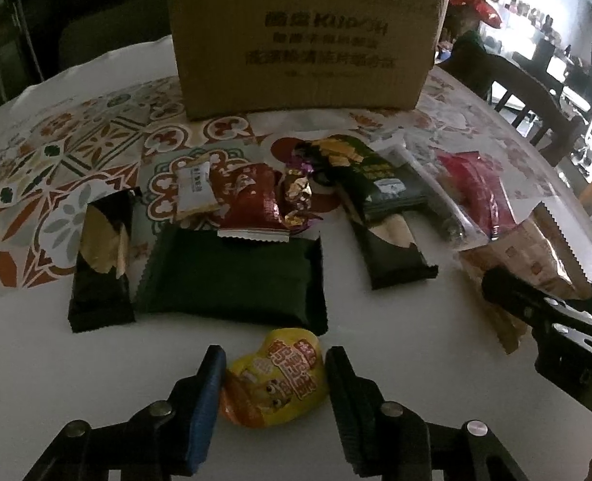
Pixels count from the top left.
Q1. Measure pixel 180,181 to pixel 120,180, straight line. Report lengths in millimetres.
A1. roughly 58 millimetres

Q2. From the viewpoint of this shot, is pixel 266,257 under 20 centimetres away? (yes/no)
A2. yes

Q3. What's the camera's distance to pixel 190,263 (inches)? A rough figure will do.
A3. roughly 5 inches

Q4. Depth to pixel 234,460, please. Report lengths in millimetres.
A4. roughly 94 millimetres

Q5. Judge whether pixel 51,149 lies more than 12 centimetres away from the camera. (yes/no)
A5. yes

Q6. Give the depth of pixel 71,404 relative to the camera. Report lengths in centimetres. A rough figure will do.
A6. roughly 10 centimetres

